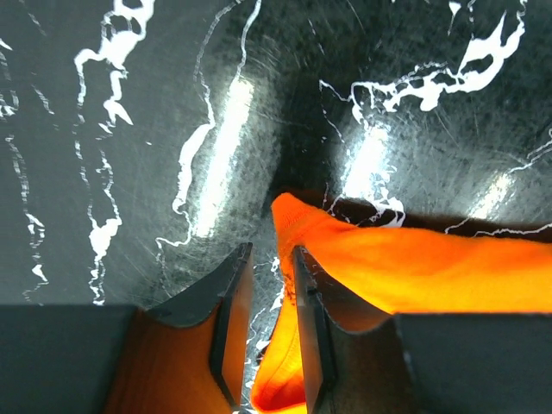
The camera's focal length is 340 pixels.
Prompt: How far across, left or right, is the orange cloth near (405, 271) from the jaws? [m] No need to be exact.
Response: Maybe 0.06 m right.

